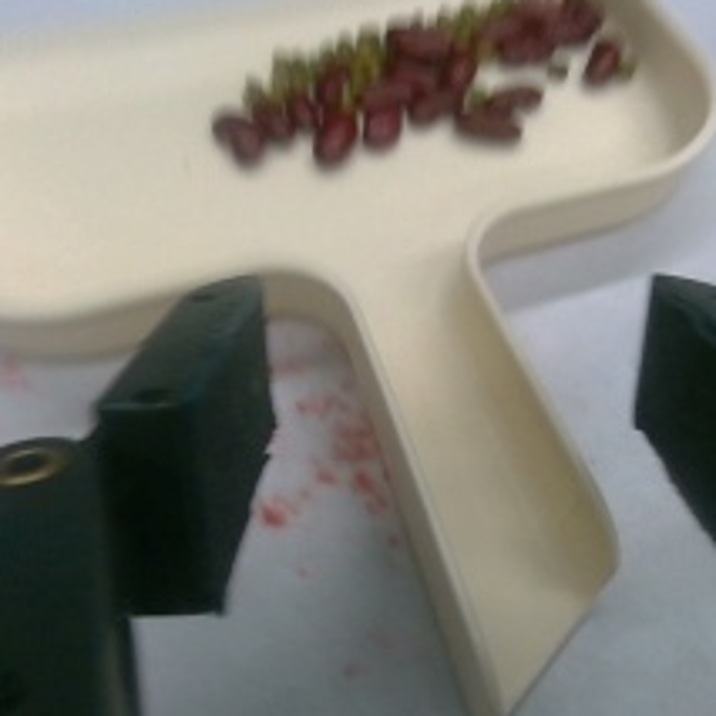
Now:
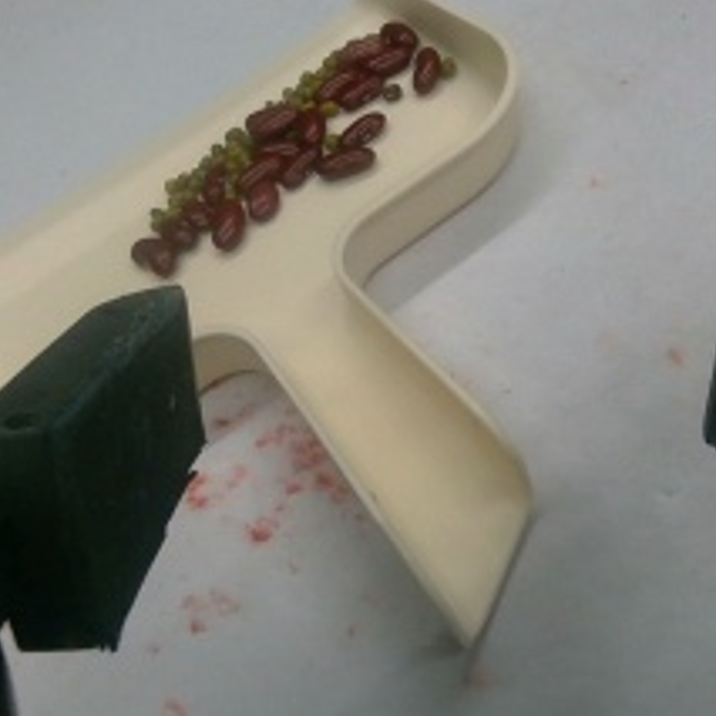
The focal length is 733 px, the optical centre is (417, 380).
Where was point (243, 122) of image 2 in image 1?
[383, 24]
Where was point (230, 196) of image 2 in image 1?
[346, 108]
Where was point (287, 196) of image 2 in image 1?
[410, 136]
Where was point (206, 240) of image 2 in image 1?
[305, 144]
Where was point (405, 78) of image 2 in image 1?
[576, 59]
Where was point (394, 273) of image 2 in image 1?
[505, 276]
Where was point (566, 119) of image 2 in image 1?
out of view
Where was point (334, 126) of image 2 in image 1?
[484, 77]
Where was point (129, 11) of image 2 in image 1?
out of view
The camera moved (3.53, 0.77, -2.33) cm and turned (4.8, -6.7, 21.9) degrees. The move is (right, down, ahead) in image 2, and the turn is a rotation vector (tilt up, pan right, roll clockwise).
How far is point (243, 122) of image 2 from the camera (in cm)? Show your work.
In image 1: (383, 24)
Lens distortion: small
Without the rotation = (383, 24) rotated by (-4.8, 6.7, -21.9) degrees = (353, 119)
Parallax in x = 353 - 243 = 110 px
Pixels from centre = 353 - 417 = -64 px
Depth = (focal length · move right - pixels from centre · move ahead) / parallax = (733 · 3.53 - (-64) · (-2.33)) / 110 = (2587.49 - 149.12) / 110 = 2438.37 / 110 = 22.2 cm
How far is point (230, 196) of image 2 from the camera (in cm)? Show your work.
In image 1: (346, 108)
Lens distortion: small
Without the rotation = (346, 108) rotated by (-4.8, 6.7, -21.9) degrees = (349, 205)
Parallax in x = 349 - 230 = 119 px
Pixels from centre = 349 - 417 = -68 px
Depth = (focal length · move right - pixels from centre · move ahead) / parallax = (733 · 3.53 - (-68) · (-2.33)) / 119 = (2587.49 - 158.44) / 119 = 2429.05 / 119 = 20.4 cm
